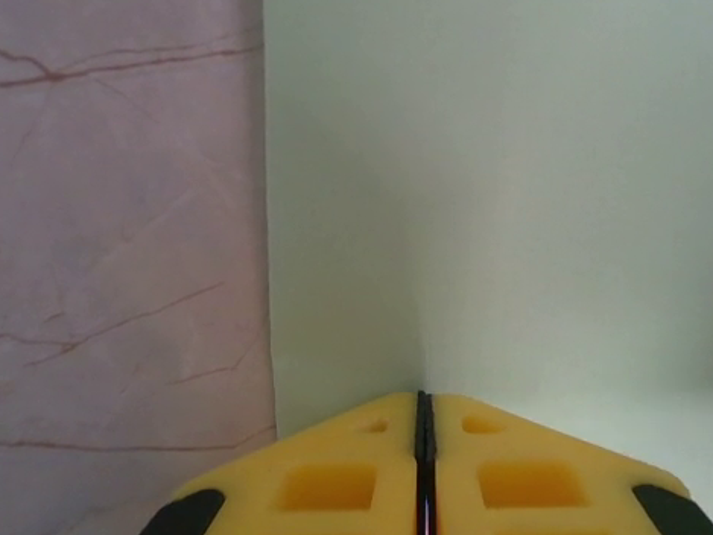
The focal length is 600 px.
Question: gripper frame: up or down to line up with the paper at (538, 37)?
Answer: up

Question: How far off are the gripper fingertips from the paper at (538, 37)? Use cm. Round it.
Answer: 6 centimetres

